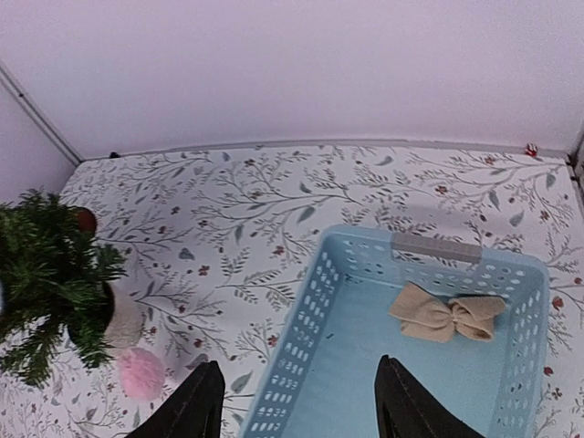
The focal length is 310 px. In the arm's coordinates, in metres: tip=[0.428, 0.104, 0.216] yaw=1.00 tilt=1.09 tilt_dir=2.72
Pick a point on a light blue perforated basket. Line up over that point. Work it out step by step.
Light blue perforated basket: pixel (315, 391)
Where the gripper would land: (358, 397)
Error right in the image ~ -0.041 m
Error up in the image ~ 0.009 m
Image right, in the arm's axes = (cos(yaw), sin(yaw)) = (cos(1.00), sin(1.00)) = (0.540, 0.841)
Image up, in the arm's axes = (-sin(yaw), cos(yaw)) = (-0.841, 0.540)
Move = error right * image right + error up * image up = -0.041 * (0.540, 0.841) + 0.009 * (-0.841, 0.540) = (-0.030, -0.030) m
Target = tip + move = (0.428, 0.104) + (-0.030, -0.030) = (0.398, 0.074) m
Length of the move = sqrt((-0.030)**2 + (-0.030)**2) = 0.042 m
Lined up to begin with (within 0.02 m)? 0.042 >= 0.02, so no
